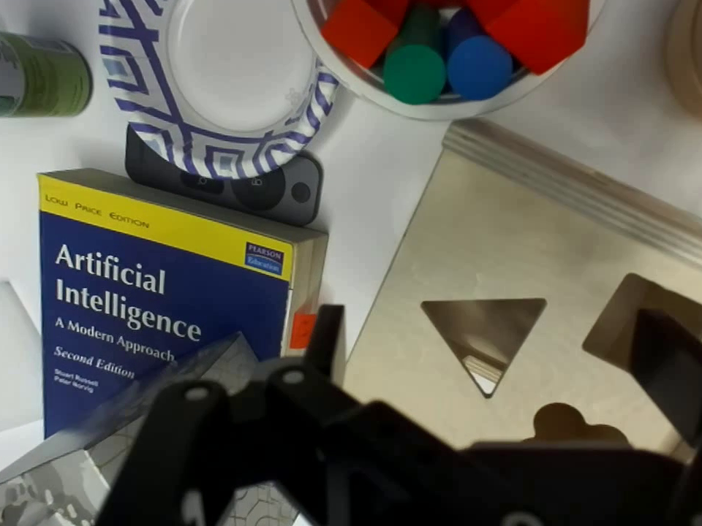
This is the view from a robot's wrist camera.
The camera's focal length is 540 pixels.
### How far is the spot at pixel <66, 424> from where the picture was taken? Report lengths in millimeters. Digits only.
417

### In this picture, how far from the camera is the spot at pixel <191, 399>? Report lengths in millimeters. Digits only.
107

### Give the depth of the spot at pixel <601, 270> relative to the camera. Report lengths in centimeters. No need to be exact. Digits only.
19

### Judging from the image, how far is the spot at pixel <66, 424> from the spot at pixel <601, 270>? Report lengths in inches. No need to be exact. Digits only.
16

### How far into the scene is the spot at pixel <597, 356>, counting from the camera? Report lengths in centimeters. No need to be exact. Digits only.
20

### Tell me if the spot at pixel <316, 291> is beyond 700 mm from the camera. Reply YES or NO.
NO

